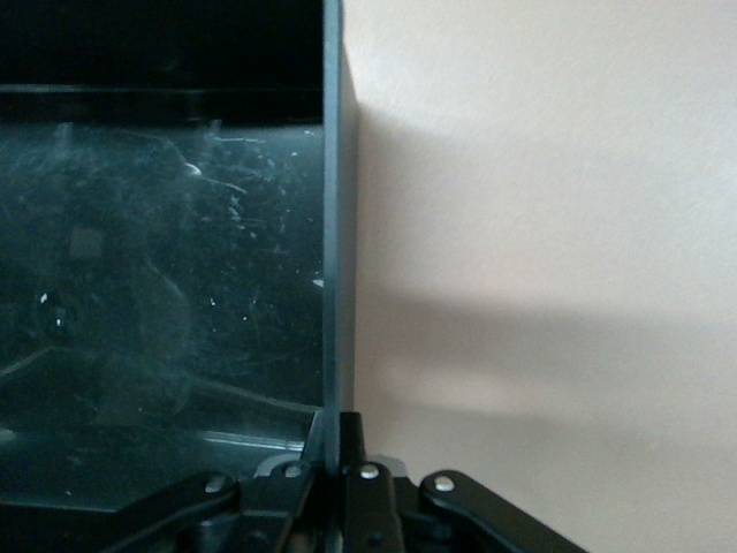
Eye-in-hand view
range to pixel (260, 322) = 214 mm.
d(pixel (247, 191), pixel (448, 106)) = 101 mm.
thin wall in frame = Yep.
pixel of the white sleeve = No white sleeve visible.
